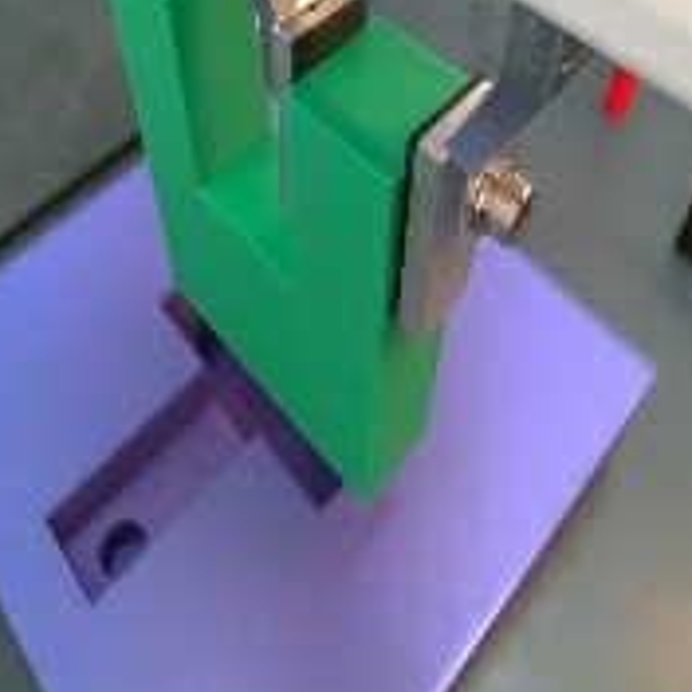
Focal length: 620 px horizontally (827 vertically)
1. Between point 312,222 and point 60,564, which is nearer the lens?
Point 312,222.
2. What's the distance from my viewpoint to point 355,430? Round it. Spell it out.
Eighteen centimetres.
3. Estimate depth: point 92,670. Round it. Spell it out.
Twenty centimetres.
4. Compute the depth of point 387,344 in camera coordinates. Round it. Spell it out.
Fifteen centimetres.
5. Camera distance of point 438,540? Round it. Spell it out.
Twenty-two centimetres.
6. camera to point 33,690 distance pls
Round it. Spell it out.
Twenty-four centimetres.
